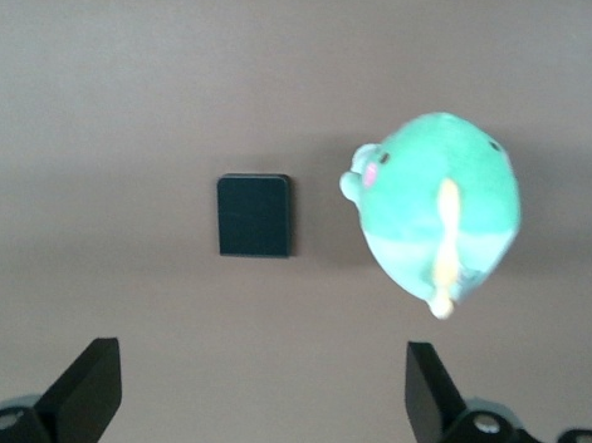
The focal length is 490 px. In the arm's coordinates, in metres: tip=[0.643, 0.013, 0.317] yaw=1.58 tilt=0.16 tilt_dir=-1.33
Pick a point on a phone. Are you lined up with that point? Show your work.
Phone: pixel (254, 216)
Going straight down, the gripper lands at: (336, 187)
Error right in the image ≈ -0.082 m
Error up in the image ≈ -0.029 m
Image right, in the arm's axes = (cos(yaw), sin(yaw)) = (cos(1.58), sin(1.58)) = (-0.009, 1.000)
Image up, in the arm's axes = (-sin(yaw), cos(yaw)) = (-1.000, -0.009)
Move = error right × image right + error up × image up = -0.082 × (-0.009, 1.000) + (-0.029) × (-1.000, -0.009) = (0.030, -0.082) m
Goal = tip + move = (0.643, 0.013) + (0.030, -0.082) = (0.673, -0.069) m
Length of the move = √(0.030² + (-0.082)²) = 0.087 m
Lined up (within 0.02 m)? 0.087 ≥ 0.02, so no
